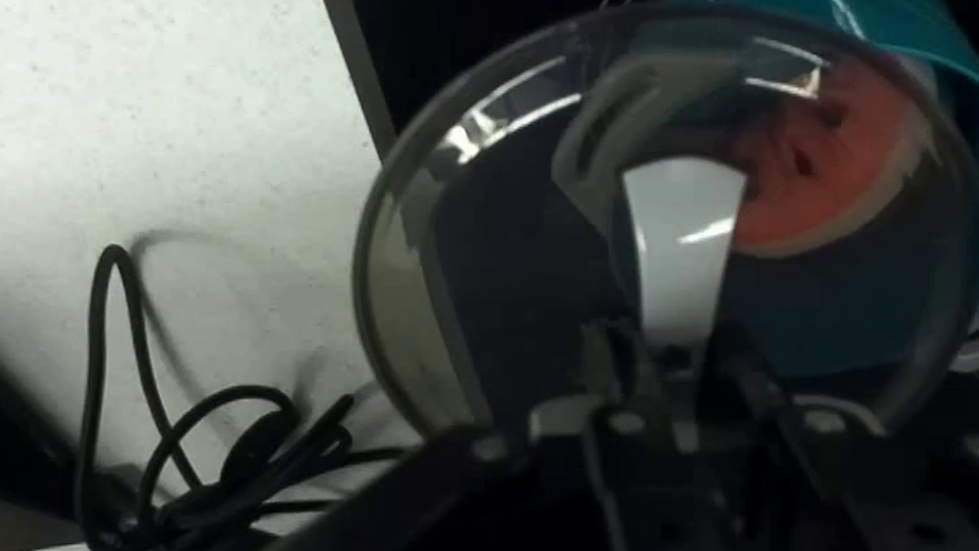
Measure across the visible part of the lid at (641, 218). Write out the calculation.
Actual span ≈ 10.1 cm
Endpoints: (361, 227), (977, 208)
Apparent span = √((977 - 361)² + (227 - 208)²) = 616 px
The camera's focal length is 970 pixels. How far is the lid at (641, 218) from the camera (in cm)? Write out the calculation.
Distance = focal length × actual span / apparent span = 970 × 10.1 / 616 = 15.9 cm
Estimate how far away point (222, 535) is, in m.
0.426
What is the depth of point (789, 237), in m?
0.156
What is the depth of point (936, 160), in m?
0.151
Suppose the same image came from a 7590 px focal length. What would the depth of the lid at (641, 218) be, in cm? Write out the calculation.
Distance = focal length × actual span / apparent span = 7590 × 10.1 / 616 = 124.4 cm
